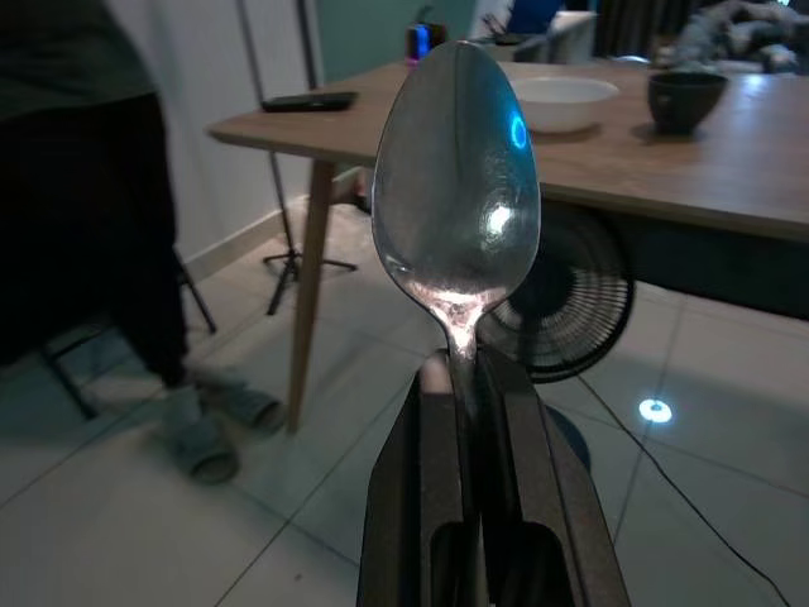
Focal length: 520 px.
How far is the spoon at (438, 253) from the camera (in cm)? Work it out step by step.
Real span: about 3.8 cm
Edges: (378, 253), (536, 253)
Span in pixels = 536 - 378 = 158 px
Distance from the camera = focal length * real span / span in pixels = 520 * 3.8 / 158 = 12.5 cm
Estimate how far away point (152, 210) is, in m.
1.05
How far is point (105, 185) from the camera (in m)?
0.94
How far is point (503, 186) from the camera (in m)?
0.12
